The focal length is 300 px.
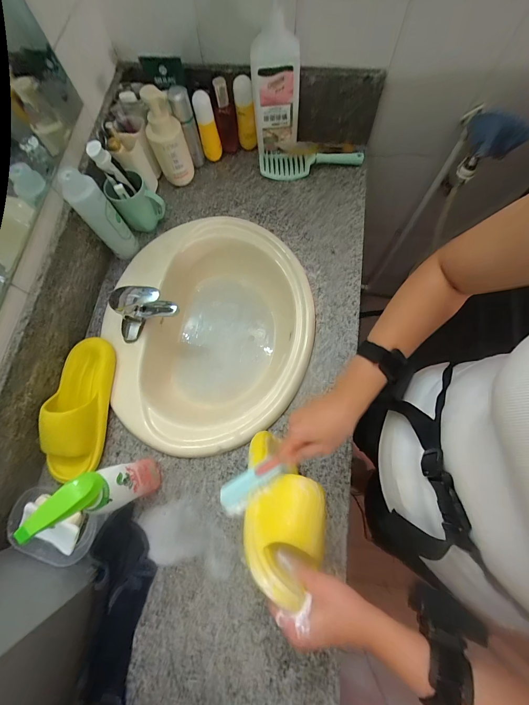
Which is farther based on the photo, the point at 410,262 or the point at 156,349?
the point at 410,262

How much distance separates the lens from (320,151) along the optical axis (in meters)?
0.711

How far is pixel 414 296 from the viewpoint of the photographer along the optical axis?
396 millimetres

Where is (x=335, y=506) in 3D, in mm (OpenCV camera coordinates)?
(128, 279, 535)

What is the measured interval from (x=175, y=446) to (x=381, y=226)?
40.08 inches

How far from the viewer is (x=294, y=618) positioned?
30.9cm

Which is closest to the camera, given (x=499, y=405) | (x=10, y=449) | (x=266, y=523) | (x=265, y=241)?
(x=499, y=405)

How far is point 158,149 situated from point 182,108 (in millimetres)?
93

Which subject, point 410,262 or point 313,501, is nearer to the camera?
point 313,501

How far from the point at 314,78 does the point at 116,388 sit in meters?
0.764

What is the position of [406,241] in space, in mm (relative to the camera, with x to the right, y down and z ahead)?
(538, -423, 1120)

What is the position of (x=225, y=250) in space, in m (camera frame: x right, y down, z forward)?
(-0.093, -0.244, 0.711)

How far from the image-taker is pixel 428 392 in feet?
1.367

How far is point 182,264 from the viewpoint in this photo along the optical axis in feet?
2.353

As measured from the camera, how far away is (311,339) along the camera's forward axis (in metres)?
0.616

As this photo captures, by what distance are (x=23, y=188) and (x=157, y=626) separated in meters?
0.790

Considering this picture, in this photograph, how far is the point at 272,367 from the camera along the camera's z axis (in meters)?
0.652

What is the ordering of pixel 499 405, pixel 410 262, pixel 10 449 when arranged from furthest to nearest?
pixel 410 262 → pixel 10 449 → pixel 499 405

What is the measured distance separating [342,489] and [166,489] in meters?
0.329

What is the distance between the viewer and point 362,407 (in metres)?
0.393

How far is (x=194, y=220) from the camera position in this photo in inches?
28.25

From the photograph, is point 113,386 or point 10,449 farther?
point 113,386

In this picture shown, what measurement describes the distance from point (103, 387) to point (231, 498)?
35.9 centimetres
